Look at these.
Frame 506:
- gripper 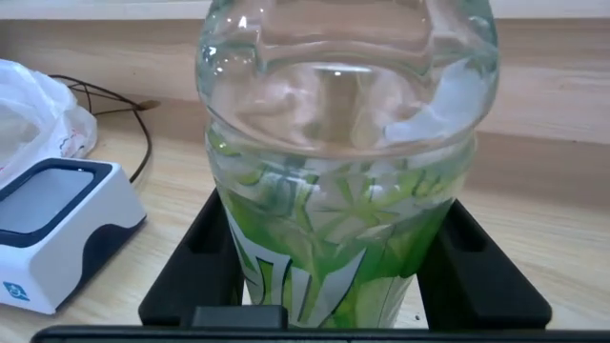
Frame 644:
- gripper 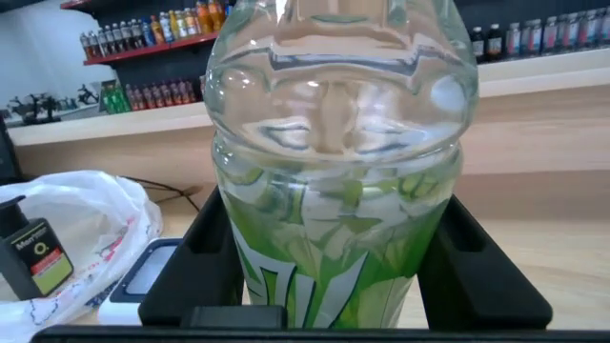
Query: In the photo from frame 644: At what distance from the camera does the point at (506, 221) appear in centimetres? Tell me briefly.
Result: Depth: 38.5 cm.
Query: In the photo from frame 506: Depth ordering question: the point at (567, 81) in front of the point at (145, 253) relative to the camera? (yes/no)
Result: no
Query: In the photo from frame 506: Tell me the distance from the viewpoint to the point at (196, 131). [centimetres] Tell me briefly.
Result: Approximately 44.9 cm.
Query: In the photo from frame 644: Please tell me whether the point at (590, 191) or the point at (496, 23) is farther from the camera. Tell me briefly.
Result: I think the point at (496, 23).
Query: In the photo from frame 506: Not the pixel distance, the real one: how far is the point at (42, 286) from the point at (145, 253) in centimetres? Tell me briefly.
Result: Straight line: 6.9 cm.
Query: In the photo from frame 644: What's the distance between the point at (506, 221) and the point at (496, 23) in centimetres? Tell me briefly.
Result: That's roughly 183.4 cm.
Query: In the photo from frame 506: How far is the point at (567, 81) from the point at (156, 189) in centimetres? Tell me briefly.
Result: Somewhere around 48.8 cm.
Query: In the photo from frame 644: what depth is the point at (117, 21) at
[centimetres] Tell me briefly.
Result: Roughly 218.2 cm from the viewpoint.
